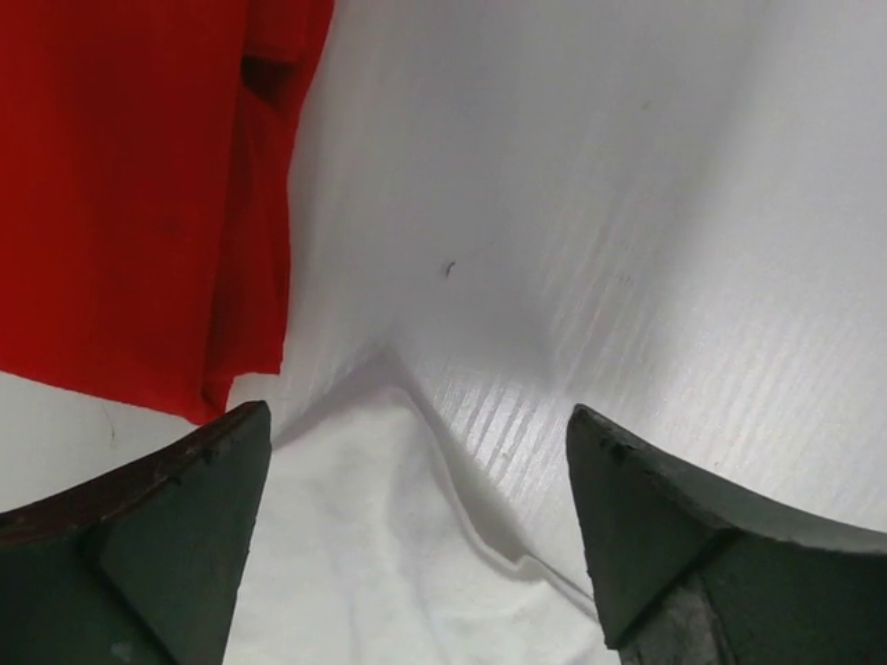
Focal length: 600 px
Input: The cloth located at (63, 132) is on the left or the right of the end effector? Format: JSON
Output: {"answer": "left"}
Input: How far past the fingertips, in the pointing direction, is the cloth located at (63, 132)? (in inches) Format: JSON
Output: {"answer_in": 1.2}
